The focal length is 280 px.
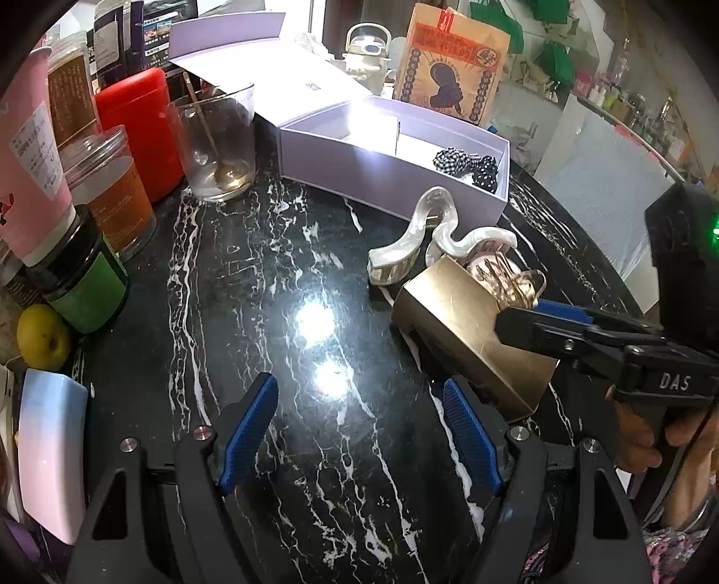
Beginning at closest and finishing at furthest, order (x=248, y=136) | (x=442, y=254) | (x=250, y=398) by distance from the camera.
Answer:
(x=250, y=398) → (x=442, y=254) → (x=248, y=136)

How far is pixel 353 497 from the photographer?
0.117 m

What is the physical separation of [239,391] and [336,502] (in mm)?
82

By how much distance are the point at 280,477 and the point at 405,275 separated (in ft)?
0.503

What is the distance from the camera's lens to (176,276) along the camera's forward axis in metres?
0.183

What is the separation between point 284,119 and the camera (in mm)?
230

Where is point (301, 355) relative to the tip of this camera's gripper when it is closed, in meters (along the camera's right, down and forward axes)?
(-0.034, -0.004, 0.030)

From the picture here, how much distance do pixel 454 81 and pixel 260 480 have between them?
1.679 feet

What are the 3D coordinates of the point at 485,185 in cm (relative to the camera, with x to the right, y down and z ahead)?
(14.3, -13.3, 26.7)

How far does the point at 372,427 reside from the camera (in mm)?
140

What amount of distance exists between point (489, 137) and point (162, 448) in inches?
17.99

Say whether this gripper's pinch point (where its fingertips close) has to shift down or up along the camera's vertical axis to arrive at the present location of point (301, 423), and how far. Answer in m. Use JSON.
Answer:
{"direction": "down", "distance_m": 0.030}

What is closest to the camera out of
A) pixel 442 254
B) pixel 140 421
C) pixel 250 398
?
pixel 250 398

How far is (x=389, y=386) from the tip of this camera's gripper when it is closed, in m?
0.034

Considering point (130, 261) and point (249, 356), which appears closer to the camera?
point (249, 356)

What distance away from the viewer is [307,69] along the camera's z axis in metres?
0.283

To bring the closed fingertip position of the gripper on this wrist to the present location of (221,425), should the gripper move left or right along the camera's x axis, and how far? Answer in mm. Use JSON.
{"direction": "left", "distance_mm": 45}

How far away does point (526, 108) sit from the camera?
1.514 meters

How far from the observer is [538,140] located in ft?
5.133

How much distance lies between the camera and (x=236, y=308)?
174mm

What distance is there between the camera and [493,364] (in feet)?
0.412

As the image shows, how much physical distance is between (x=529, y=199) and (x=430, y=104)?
0.694 feet

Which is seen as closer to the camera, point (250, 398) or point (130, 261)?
point (250, 398)

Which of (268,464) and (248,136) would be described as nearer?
(268,464)

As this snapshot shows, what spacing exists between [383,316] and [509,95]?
2.523 m

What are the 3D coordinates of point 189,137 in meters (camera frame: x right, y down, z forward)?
(-0.142, -0.140, 0.168)

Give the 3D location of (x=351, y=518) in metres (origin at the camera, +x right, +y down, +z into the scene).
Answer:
(-0.004, 0.110, 0.110)
